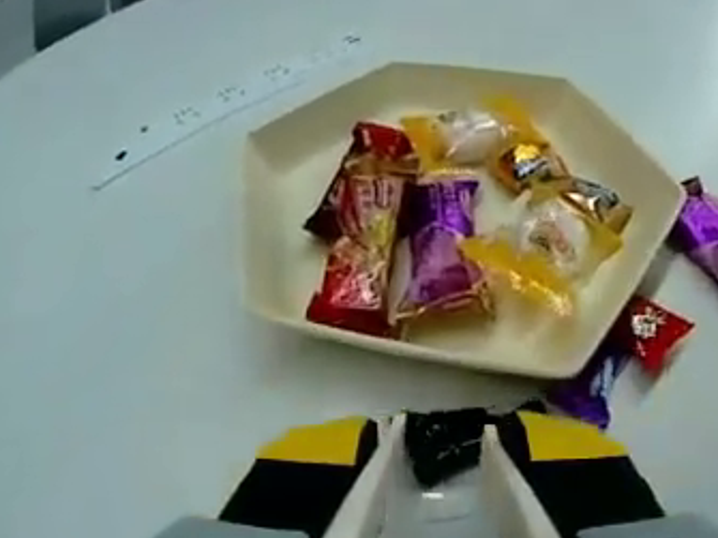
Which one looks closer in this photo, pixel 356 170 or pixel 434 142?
pixel 356 170

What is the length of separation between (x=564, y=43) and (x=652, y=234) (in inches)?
10.72

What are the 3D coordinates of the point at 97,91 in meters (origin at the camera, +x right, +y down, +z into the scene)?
(-0.298, -0.181, 0.412)

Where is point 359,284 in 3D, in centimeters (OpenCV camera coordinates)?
(0.0, 0.6, 17.4)

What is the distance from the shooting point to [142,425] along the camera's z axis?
171 mm

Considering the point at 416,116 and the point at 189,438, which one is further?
the point at 416,116

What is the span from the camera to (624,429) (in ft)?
0.46

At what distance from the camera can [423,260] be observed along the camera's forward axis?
0.579 feet

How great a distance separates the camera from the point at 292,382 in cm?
17.8

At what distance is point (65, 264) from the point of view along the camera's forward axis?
9.47 inches

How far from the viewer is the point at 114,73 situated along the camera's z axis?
0.43 metres

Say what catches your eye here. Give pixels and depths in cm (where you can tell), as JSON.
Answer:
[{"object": "white table", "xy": [41, 348]}, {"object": "tray", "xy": [277, 264], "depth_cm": 19.6}]

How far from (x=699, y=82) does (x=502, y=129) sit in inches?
9.59

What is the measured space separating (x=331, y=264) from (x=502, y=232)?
70 millimetres

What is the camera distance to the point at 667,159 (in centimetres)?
23.0

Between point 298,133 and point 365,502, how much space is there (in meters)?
0.21

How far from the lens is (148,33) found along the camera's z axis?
1.702 feet

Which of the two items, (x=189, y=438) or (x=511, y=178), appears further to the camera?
(x=511, y=178)
